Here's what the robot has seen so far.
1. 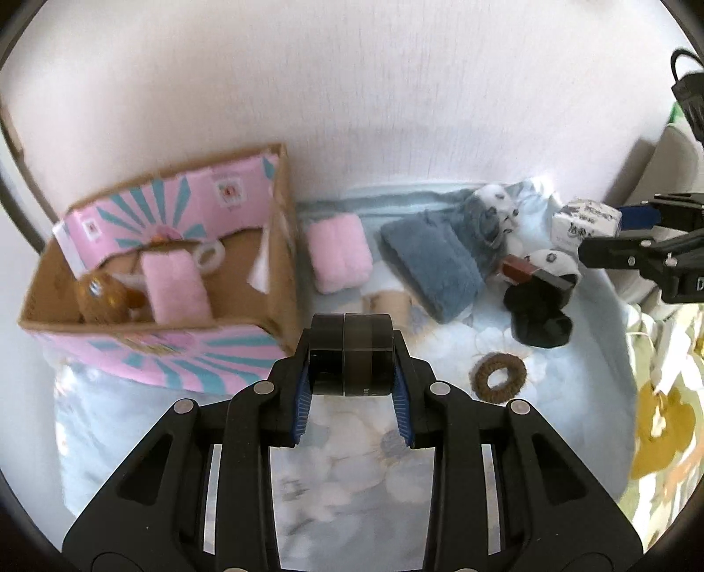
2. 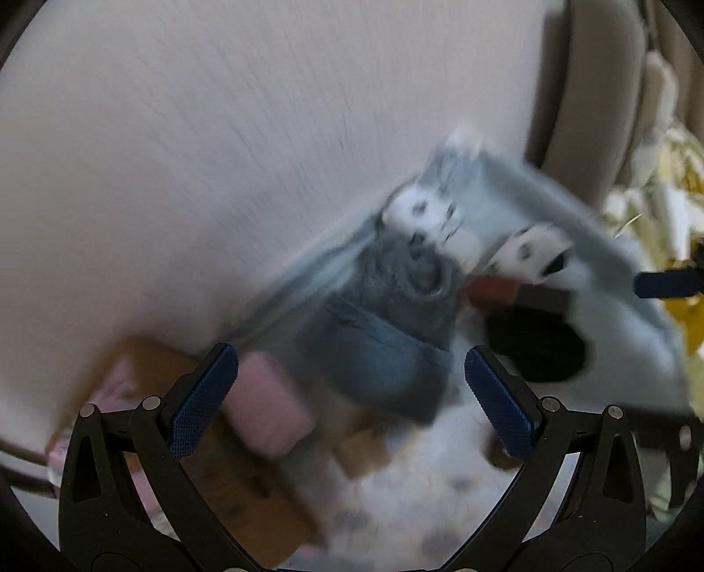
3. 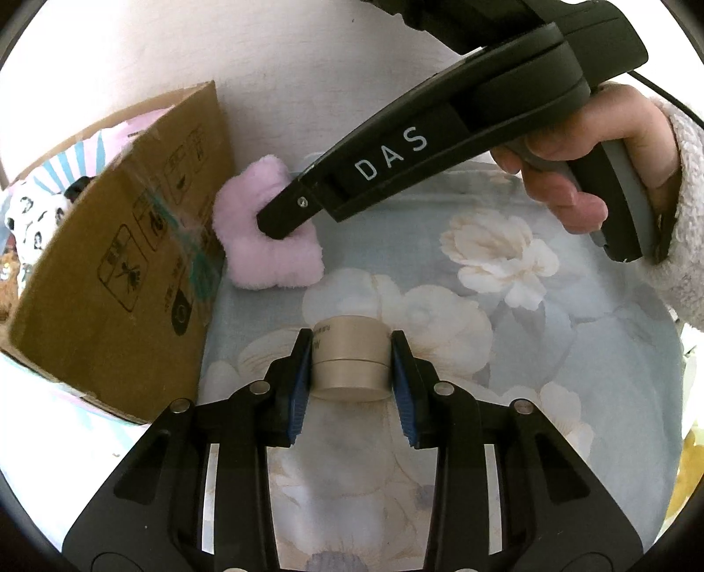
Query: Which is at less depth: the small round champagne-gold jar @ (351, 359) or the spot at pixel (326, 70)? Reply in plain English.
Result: Pretty sure it's the small round champagne-gold jar @ (351, 359).
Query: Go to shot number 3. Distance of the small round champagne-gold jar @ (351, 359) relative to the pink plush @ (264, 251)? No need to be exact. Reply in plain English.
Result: Straight line: 8 cm.
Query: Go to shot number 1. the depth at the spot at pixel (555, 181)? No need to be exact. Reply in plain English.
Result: Estimated at 31 cm.
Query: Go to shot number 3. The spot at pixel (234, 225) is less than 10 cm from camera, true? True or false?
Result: False
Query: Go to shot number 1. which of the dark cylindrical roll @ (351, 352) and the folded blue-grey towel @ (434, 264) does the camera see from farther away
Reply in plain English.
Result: The folded blue-grey towel is further away.
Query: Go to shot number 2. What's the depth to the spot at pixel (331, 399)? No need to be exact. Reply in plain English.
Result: It's about 19 cm away.
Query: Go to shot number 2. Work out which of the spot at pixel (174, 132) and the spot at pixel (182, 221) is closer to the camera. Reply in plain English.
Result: The spot at pixel (174, 132) is closest.
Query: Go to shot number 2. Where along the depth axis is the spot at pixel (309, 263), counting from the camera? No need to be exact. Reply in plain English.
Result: 24 cm.
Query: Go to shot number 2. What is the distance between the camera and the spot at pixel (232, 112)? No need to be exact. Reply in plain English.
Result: 13 cm or so.
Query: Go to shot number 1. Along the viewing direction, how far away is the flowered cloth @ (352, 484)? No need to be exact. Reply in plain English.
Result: Approximately 16 cm.
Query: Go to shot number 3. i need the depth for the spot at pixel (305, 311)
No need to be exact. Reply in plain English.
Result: I'd say 16 cm.
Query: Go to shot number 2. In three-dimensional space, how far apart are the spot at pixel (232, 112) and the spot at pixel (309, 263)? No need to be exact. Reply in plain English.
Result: Best guess: 14 cm.
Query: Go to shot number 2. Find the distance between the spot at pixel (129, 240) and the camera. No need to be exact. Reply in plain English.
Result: The spot at pixel (129, 240) sits about 13 cm away.
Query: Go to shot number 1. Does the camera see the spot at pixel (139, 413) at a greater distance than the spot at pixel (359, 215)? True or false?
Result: False
